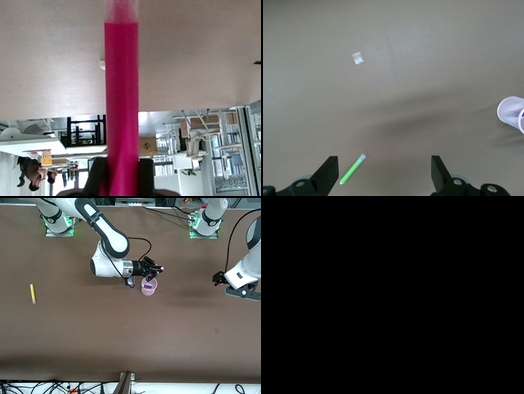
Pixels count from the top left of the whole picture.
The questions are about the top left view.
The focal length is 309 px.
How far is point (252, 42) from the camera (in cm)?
56.2
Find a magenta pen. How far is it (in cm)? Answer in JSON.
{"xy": [121, 79], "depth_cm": 13.5}
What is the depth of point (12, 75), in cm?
64.3
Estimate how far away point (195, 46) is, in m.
0.563
